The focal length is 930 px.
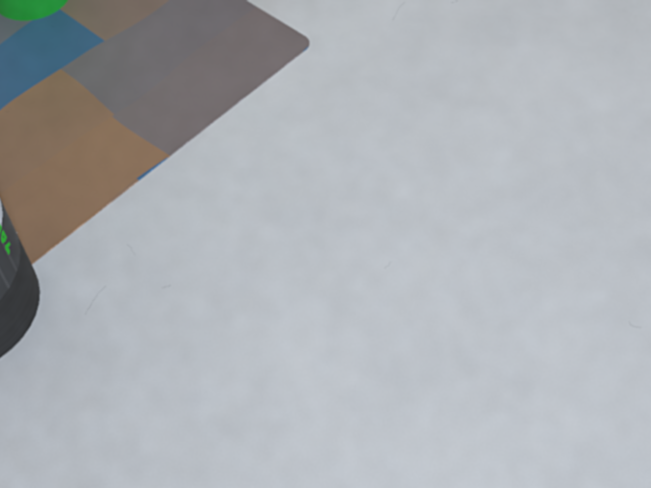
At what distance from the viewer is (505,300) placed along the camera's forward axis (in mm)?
510

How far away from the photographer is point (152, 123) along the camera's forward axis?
23.15 inches

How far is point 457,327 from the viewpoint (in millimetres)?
501

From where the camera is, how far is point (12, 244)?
1.537 ft

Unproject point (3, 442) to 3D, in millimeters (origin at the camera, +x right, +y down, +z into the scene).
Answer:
(-163, 101, 465)

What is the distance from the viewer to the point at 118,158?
57.1cm

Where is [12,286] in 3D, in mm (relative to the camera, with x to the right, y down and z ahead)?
(-161, 22, 473)

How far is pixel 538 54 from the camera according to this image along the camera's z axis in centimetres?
62.0

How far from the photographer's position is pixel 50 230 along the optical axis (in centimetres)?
54.0

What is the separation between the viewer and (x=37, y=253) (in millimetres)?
531

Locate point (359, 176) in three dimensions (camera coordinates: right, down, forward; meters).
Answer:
(0.021, -0.041, 0.562)

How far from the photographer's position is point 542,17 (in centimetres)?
64.0
